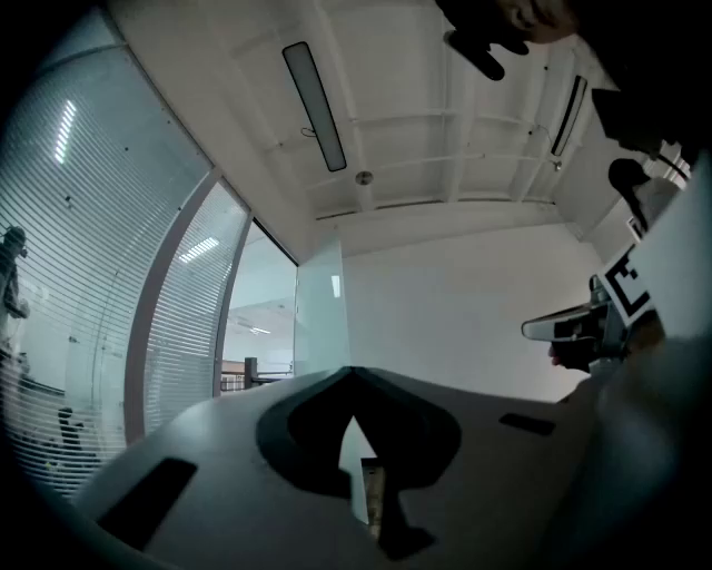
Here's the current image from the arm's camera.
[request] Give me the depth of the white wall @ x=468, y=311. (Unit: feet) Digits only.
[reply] 5.6
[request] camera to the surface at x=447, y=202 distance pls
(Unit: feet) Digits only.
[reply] 8.4
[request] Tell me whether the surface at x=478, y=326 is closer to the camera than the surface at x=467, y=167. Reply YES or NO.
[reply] YES
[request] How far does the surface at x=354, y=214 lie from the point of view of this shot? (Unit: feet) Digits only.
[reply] 9.4
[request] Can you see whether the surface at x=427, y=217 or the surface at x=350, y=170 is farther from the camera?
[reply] surface at x=427, y=217
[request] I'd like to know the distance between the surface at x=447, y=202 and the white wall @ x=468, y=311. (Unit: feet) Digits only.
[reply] 6.6
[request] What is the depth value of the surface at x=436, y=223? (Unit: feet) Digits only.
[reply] 8.0
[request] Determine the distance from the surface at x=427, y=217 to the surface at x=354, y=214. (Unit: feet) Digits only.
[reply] 4.1
